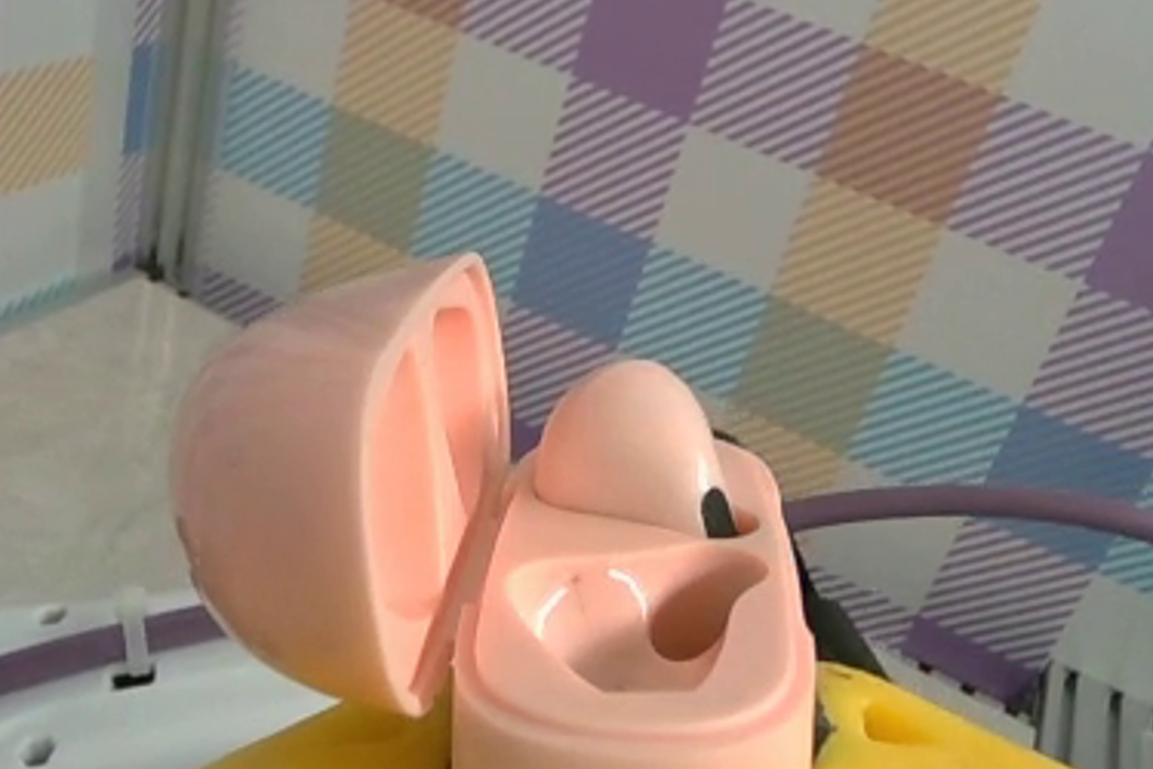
1. With the camera looking straight north, which compass direction, east or west, leads from the seated earbud near (625, 444) toward the lid near (339, 447)?
West
2. Which of the seated earbud near (625, 444) or the lid near (339, 447) would need the larger backdrop to be photographed in full?
The lid
3. If the lid near (339, 447) slid steadily rightward across the picture while the seated earbud near (625, 444) stayed put, would their side-to-side gap shrink at first?
Yes
